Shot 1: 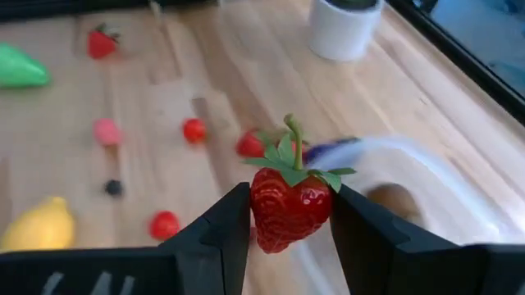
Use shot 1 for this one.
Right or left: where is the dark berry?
Left.

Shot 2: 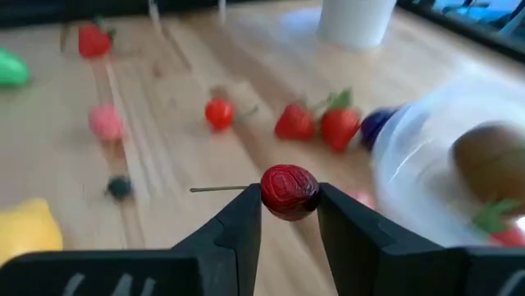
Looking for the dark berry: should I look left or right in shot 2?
Left.

